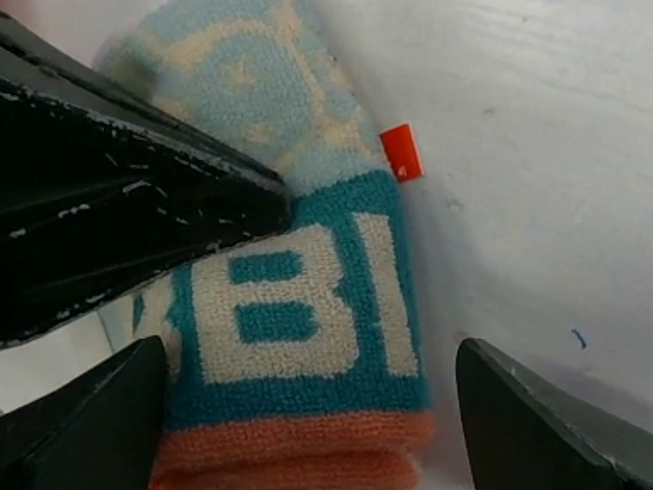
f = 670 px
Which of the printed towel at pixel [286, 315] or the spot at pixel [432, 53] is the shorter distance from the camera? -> The printed towel at pixel [286, 315].
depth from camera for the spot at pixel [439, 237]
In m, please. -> 0.181 meters.
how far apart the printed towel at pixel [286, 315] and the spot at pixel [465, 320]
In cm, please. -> 5.6 centimeters.
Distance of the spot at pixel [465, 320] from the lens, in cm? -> 17.9 centimeters.
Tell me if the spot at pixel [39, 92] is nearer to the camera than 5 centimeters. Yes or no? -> No.
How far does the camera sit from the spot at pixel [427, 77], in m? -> 0.181 meters.
